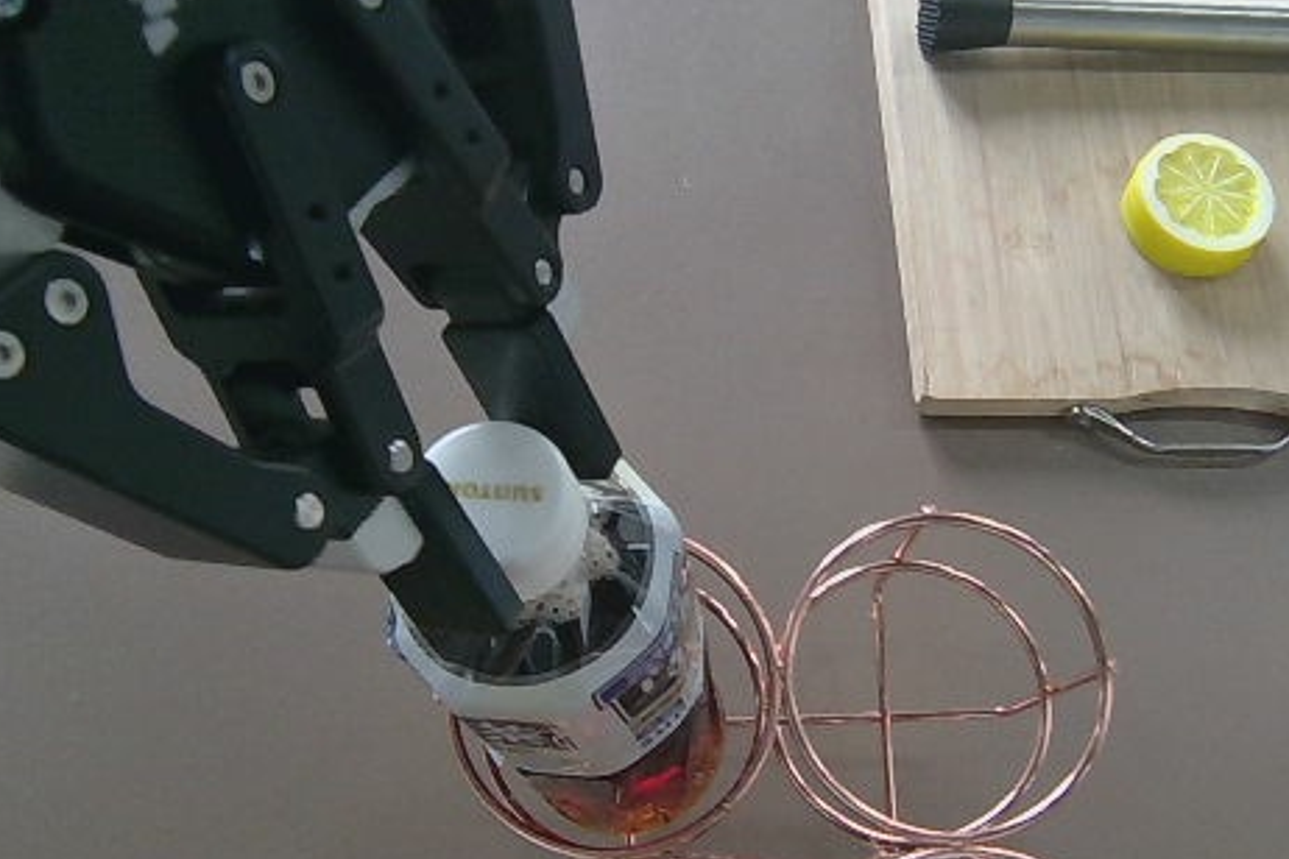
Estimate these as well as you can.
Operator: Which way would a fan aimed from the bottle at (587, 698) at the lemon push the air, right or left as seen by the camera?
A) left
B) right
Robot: B
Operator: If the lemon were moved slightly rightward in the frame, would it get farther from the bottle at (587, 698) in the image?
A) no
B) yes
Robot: B
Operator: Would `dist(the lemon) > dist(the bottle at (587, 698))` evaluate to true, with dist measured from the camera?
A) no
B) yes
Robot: B
